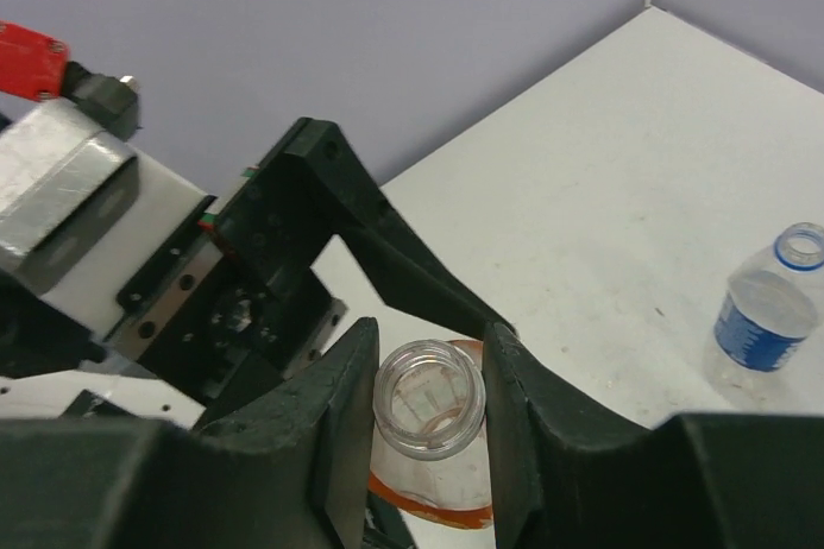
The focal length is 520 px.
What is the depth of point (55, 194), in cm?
12.6
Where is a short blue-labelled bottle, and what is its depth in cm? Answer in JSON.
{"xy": [782, 285], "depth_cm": 34.4}
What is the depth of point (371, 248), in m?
0.214
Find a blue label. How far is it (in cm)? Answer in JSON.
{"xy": [758, 347], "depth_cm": 40.9}
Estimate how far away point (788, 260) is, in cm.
32.8
